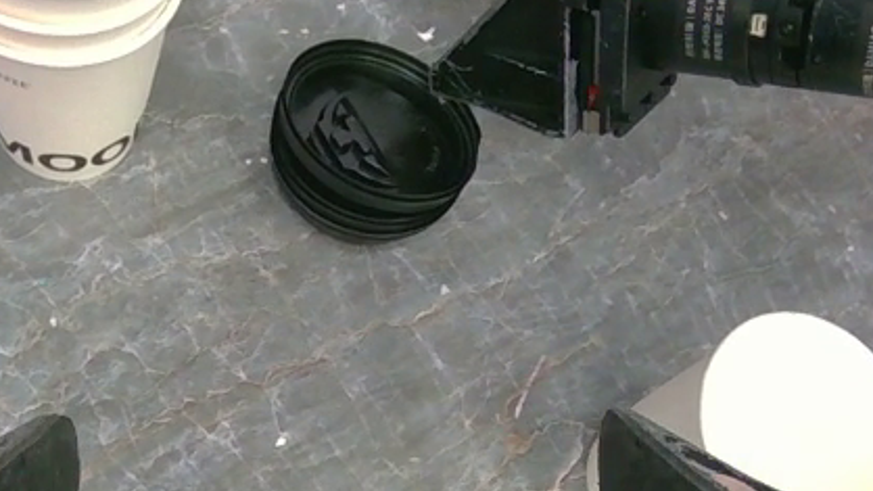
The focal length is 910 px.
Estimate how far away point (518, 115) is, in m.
0.375
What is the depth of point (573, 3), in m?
0.319
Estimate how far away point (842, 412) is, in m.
0.324
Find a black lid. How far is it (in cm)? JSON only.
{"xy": [372, 141], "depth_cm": 40.0}
